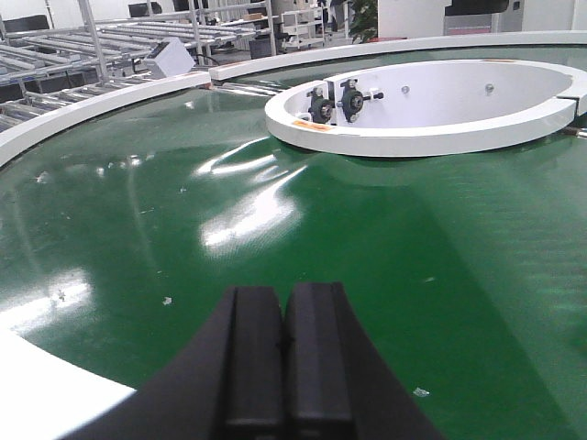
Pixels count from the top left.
**Work out how far pixel (335, 295) is from the camera's viewpoint. Use inches.**
About 4.3 inches

**What is the distance between the camera and pixel (176, 385)? Use inches.**
About 3.2 inches

**Compute the depth difference, pixel (194, 76) minus pixel (182, 403). Use inches.**
About 52.1 inches

